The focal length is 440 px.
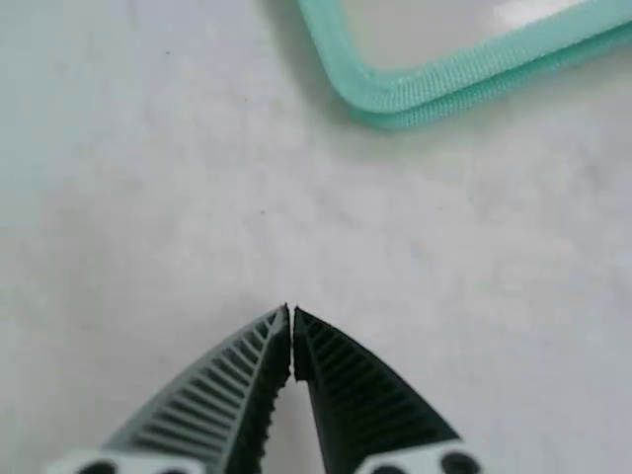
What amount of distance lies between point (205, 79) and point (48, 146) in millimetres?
72

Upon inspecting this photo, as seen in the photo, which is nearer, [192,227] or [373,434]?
[373,434]

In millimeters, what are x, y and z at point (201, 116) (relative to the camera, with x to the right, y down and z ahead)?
(-45, -48, 175)

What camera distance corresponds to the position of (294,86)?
17.0 centimetres

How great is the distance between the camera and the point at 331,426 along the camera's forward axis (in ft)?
0.303

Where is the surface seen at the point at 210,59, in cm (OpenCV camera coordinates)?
(-4.2, -7.1, 17.8)

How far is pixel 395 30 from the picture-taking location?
0.539 feet

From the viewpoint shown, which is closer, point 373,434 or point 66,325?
point 373,434

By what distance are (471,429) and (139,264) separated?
0.422 feet

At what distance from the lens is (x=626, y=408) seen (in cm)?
13.2

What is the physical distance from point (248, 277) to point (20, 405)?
99 mm

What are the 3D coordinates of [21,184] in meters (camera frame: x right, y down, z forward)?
(-0.120, -0.022, 0.181)

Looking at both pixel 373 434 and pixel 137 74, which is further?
pixel 137 74

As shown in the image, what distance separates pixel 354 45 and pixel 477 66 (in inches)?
1.77

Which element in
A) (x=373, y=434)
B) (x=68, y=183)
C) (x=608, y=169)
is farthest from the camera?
(x=68, y=183)

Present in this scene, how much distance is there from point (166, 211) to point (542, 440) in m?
0.149

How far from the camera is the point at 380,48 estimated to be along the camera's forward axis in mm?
164

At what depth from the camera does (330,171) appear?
0.531 feet

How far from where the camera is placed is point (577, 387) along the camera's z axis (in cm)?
13.6

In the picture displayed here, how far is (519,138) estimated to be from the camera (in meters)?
0.152

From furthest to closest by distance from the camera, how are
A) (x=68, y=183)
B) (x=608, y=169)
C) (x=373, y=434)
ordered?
(x=68, y=183) → (x=608, y=169) → (x=373, y=434)

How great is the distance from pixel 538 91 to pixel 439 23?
1.68 inches

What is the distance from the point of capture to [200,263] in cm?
16.5
